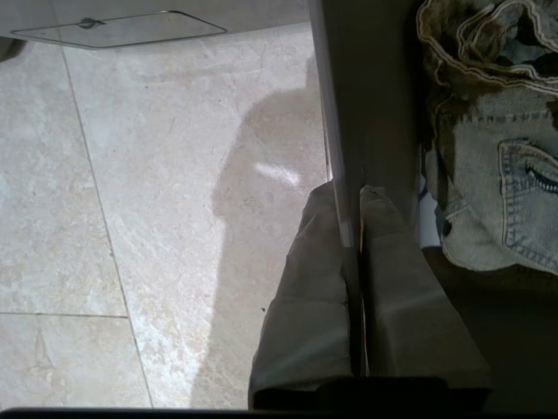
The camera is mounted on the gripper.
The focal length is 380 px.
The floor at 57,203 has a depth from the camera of 60.5 centimetres.
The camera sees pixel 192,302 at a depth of 58.2 centimetres.
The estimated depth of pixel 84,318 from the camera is 65.2 centimetres.
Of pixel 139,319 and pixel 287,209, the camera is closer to pixel 287,209.
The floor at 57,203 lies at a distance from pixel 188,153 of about 24.2 centimetres.
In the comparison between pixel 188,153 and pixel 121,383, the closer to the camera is pixel 188,153.
